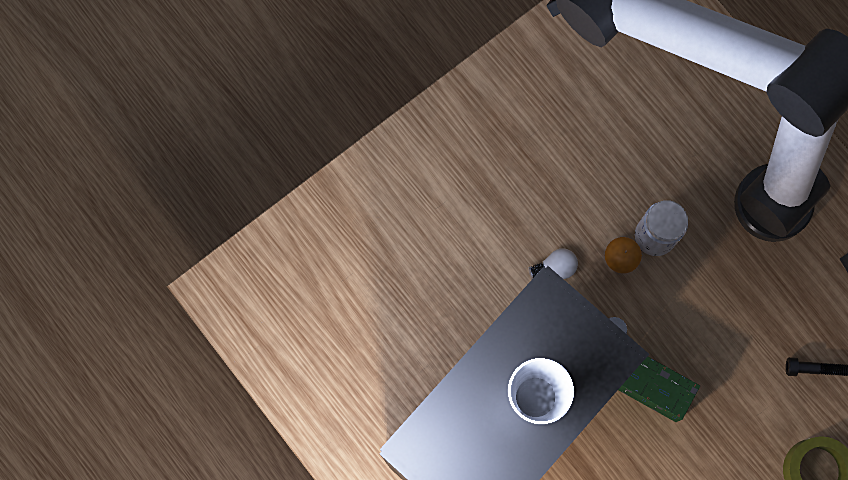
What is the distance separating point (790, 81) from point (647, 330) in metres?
0.646

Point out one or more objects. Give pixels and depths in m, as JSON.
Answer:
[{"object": "box", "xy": [661, 389], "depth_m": 2.409}, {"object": "bulb", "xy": [557, 262], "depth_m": 2.470}]

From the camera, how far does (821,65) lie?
1970 mm

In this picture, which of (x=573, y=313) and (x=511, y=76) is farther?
(x=511, y=76)

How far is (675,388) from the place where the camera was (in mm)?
2409

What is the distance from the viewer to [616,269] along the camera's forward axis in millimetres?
2478

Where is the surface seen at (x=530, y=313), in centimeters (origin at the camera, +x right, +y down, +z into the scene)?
(14.2, 9.8, 197.8)

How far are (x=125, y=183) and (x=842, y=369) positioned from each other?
1672 mm

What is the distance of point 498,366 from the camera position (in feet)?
6.445

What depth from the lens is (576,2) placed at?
215.6 centimetres

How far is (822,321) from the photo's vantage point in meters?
2.499

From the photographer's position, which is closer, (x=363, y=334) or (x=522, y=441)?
(x=522, y=441)

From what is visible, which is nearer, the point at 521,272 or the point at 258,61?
the point at 521,272

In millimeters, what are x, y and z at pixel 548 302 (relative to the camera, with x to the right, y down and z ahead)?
(166, 83, 1980)

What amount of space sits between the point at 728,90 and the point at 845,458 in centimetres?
65.5

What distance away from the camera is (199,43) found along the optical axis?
342.0cm

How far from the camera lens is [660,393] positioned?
94.79 inches

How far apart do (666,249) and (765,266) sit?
188 millimetres
